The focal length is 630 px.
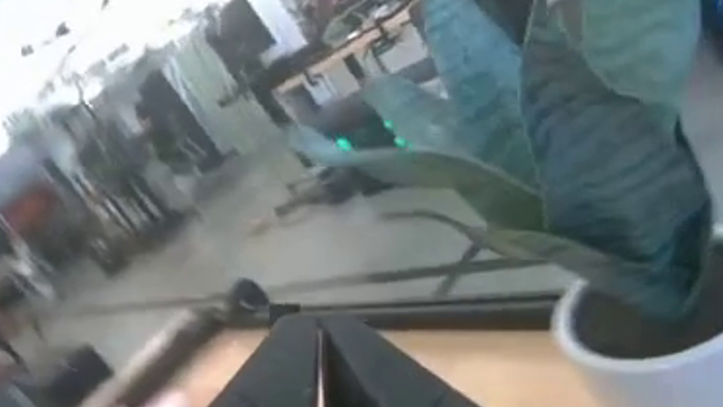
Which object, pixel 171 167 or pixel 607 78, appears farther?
pixel 171 167

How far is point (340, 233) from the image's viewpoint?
370.9 centimetres

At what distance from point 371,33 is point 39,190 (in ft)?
7.473

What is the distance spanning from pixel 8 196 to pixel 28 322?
81.9 centimetres

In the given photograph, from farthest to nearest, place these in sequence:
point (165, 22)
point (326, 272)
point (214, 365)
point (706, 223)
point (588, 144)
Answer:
point (165, 22) → point (326, 272) → point (214, 365) → point (706, 223) → point (588, 144)

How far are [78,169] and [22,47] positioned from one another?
826 mm

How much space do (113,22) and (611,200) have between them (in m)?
4.160

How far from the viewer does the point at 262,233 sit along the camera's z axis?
428.6cm

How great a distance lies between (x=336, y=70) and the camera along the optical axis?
12.451 feet

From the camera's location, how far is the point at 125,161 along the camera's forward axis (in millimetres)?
3977

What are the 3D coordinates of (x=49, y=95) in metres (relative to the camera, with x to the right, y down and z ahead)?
(-1.995, -0.694, 3.810)

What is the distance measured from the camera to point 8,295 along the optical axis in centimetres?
367.7

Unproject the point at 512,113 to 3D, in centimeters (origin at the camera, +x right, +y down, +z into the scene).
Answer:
(6.4, -3.9, 28.7)

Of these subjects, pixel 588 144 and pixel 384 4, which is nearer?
pixel 588 144

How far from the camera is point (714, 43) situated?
2770 mm

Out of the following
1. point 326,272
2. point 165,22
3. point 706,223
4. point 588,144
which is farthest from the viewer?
point 165,22

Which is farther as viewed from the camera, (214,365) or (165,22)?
(165,22)

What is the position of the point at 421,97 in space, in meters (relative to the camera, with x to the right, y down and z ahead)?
(0.030, -0.055, 0.340)

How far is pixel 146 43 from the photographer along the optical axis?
3.907 meters

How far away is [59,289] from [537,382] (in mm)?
4034

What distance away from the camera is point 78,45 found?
3843 mm

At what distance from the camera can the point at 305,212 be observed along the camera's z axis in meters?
4.281

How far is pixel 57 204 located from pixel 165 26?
4.385ft
